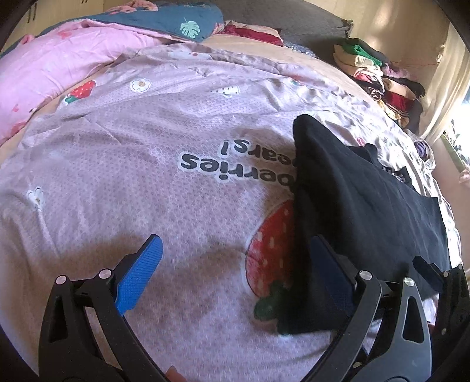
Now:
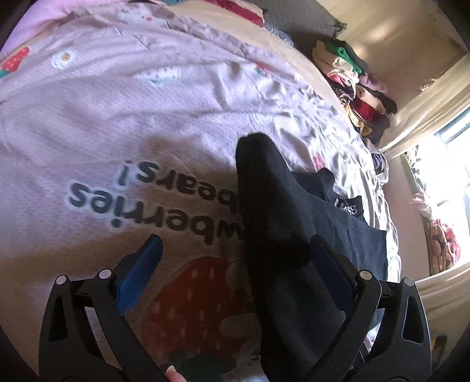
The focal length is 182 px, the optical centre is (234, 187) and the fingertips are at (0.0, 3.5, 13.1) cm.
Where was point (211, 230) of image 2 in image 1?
[292, 183]
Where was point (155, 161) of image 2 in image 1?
[245, 139]
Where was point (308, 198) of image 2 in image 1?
[356, 158]
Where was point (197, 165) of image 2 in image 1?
[273, 143]
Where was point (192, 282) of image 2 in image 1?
[285, 218]
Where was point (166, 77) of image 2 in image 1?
[231, 92]
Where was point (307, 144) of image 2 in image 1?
[349, 129]
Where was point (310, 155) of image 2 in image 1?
[354, 137]
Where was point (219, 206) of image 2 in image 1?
[295, 168]
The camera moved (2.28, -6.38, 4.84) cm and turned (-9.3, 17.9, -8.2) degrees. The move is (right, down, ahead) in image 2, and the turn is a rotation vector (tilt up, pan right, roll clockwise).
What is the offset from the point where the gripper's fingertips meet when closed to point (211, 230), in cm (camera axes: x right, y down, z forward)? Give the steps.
Same point in image 1: (292, 183)
Lens distortion: small
Corrected for the turn = (292, 183) rotated by (9.3, -17.9, 8.2) degrees = (236, 158)
Parallax in y = 158 - 230 = -72 px
Pixels from centre = 158 - 187 = -29 px
Depth = (focal length * move down - pixels from centre * move ahead) / parallax = (182 * (-6.38) - (-29) * 4.84) / (-72) = (-1161.16 - (-140.36)) / (-72) = -1020.8 / (-72) = 14.2 cm
Right of the camera = (x - centre x) * depth / focal length = (211 - 234) * 14.2 / 182 = -1.8 cm
Down from the camera = (y - centre y) * depth / focal length = (230 - 187) * 14.2 / 182 = 3.4 cm
Offset = (right, down, depth) - fingertips = (-1.8, 3.4, 14.2) - (0.0, 3.5, 13.1) = (-1.8, -0.1, 1.1) cm
Between the fingers? maybe
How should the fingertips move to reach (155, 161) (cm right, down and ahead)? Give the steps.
Same point in image 1: (245, 139)
Lens distortion: small
Corrected for the turn = (245, 139) rotated by (9.3, -17.9, 8.2) degrees = (196, 102)
Parallax in y = 102 - 161 = -59 px
Pixels from centre = 102 - 187 = -85 px
Depth = (focal length * move down - pixels from centre * move ahead) / parallax = (182 * (-6.38) - (-85) * 4.84) / (-59) = (-1161.16 - (-411.4)) / (-59) = -749.76 / (-59) = 12.7 cm
Right of the camera: about -6.0 cm
Down from the camera: about -2.0 cm
Offset = (right, down, depth) - fingertips = (-6.0, -2.0, 12.7) - (0.0, 3.5, 13.1) = (-6.0, -5.5, -0.4) cm
Between the fingers? no
